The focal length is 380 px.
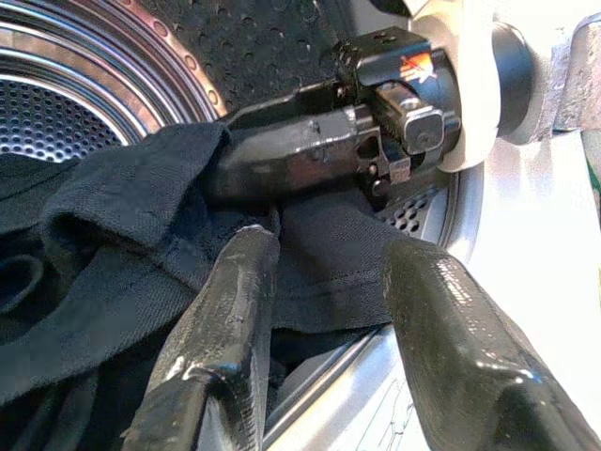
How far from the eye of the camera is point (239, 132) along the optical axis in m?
0.148

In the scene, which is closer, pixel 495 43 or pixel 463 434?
pixel 463 434

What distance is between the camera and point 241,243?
0.278 ft

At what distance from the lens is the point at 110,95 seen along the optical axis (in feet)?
1.833

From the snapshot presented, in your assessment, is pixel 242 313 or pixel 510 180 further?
pixel 510 180

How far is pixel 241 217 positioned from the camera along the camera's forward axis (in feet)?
0.490

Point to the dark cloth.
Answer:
(141, 254)

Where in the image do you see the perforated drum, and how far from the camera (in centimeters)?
[56, 117], 55.3 centimeters

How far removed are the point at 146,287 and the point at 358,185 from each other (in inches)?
3.42

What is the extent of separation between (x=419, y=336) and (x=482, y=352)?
1.7 cm

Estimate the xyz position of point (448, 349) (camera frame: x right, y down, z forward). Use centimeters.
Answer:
(2.3, 2.0, 6.0)

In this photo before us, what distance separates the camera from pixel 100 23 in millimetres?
490

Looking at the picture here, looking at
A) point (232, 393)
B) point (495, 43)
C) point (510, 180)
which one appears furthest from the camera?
point (510, 180)

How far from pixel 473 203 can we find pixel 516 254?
37 mm

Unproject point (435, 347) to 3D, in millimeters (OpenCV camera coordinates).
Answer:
(22, 21, 65)

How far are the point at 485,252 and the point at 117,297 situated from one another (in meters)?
0.189

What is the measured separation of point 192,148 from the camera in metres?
0.138

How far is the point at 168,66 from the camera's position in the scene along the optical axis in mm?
538

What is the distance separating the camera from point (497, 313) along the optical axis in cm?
6.4
